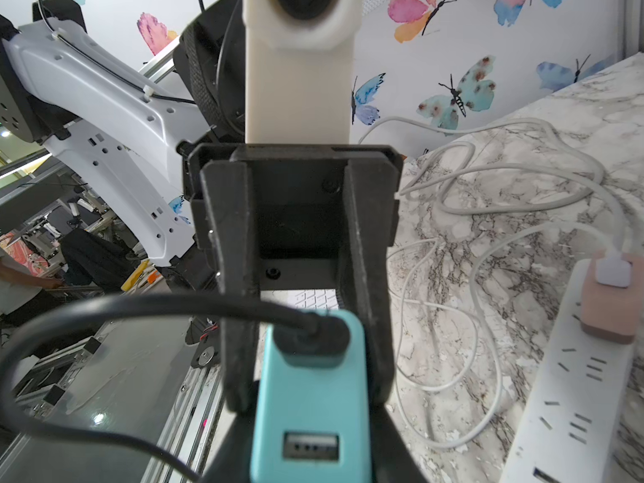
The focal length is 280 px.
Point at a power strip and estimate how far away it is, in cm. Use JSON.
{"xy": [558, 456], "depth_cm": 17.3}
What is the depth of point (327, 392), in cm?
6.9
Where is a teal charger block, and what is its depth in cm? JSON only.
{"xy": [314, 401], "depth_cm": 6.8}
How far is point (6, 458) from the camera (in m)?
0.57
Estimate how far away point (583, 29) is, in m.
0.49
